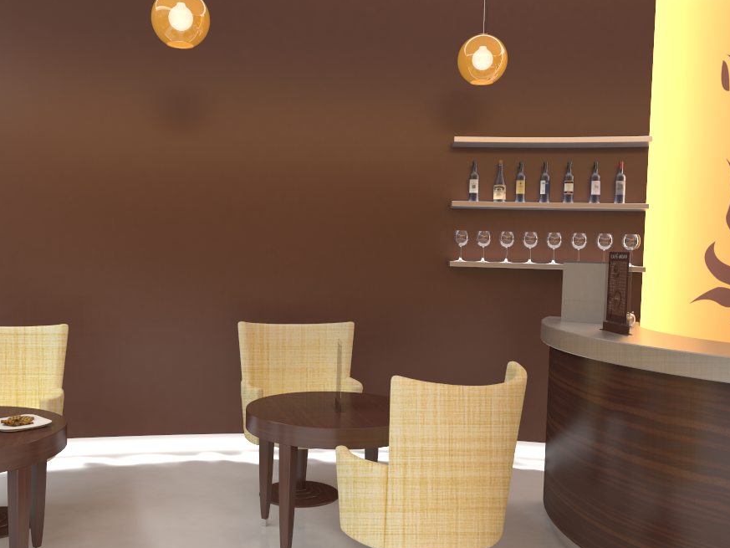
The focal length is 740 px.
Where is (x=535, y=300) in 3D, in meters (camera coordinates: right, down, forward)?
(1.24, 0.20, 5.42)

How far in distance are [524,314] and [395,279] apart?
97 centimetres

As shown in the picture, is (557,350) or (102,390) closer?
(557,350)

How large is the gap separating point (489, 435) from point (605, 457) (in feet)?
3.06

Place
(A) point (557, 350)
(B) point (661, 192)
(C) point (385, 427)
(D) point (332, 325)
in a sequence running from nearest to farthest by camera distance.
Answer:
1. (C) point (385, 427)
2. (A) point (557, 350)
3. (D) point (332, 325)
4. (B) point (661, 192)

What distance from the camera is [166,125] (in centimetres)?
521

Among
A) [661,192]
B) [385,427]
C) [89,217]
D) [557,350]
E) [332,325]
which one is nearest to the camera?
[385,427]

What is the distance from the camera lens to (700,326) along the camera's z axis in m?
5.81

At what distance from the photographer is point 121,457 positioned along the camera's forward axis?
16.5 ft

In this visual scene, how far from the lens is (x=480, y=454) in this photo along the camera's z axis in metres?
2.69

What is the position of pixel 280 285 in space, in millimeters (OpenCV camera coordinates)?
(-619, 86, 5413)

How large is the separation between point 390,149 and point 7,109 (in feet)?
8.63

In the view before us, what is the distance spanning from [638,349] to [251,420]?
1.75m

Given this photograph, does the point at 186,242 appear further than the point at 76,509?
Yes

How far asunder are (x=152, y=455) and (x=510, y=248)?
294 centimetres

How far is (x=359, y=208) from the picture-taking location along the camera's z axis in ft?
17.9

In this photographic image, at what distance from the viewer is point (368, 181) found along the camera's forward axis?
5459mm

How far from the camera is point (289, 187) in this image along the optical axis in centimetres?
540

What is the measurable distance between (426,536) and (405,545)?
0.09m

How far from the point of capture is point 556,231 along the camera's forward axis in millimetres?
5384

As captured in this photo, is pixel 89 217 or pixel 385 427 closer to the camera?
pixel 385 427

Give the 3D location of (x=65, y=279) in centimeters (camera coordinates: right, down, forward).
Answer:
(-206, 4, 506)

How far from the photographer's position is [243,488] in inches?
176
